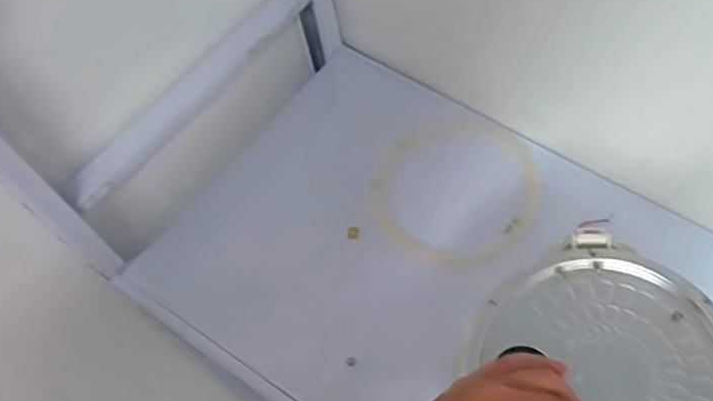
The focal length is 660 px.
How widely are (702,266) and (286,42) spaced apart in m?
0.55

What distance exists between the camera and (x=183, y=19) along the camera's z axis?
73.6 centimetres

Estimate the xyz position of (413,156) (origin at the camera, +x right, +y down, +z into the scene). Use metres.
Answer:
(0.070, -0.050, 0.778)

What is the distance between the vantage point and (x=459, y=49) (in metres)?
0.79

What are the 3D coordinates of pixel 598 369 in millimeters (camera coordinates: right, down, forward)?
(165, 114, 424)

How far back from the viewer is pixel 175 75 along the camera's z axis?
75.5 cm

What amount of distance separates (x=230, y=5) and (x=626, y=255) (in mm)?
512

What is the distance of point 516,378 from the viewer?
387 mm

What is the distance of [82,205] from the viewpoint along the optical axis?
0.69 m

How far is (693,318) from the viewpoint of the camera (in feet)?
1.42

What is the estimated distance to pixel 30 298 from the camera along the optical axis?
0.73m

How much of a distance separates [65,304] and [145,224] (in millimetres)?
121

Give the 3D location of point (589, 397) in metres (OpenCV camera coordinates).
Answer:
(0.156, 0.131, 0.414)

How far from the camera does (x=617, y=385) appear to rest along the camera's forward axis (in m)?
0.42

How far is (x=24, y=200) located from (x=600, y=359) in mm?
550

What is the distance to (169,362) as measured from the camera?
0.86 metres
